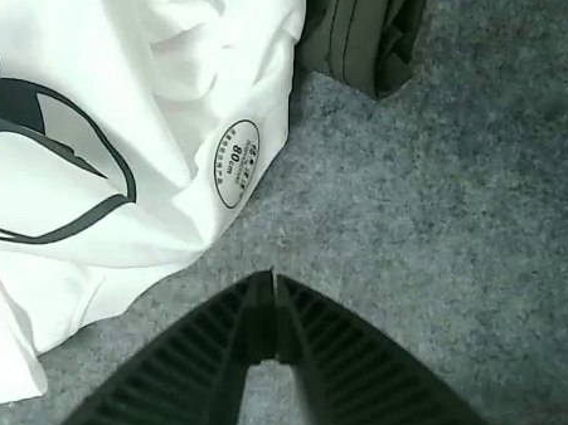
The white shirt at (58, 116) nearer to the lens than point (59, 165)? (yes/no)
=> no
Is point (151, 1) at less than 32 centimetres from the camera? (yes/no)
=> yes
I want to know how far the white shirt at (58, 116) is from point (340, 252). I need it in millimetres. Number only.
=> 125
